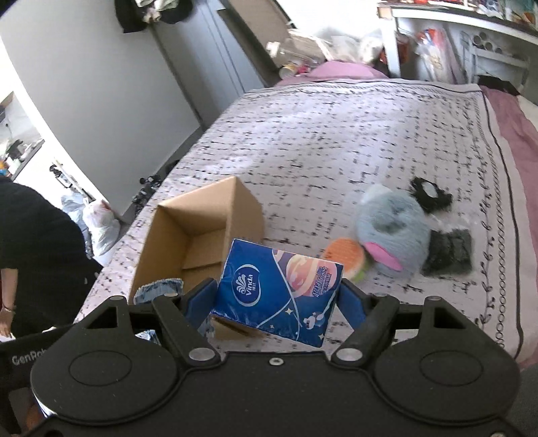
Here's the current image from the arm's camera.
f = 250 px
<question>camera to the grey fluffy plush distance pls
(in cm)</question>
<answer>24.5</answer>
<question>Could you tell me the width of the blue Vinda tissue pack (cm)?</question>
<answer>6.2</answer>
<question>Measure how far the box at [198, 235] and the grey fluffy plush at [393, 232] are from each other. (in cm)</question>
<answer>31.9</answer>
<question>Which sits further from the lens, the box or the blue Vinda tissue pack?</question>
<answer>box</answer>
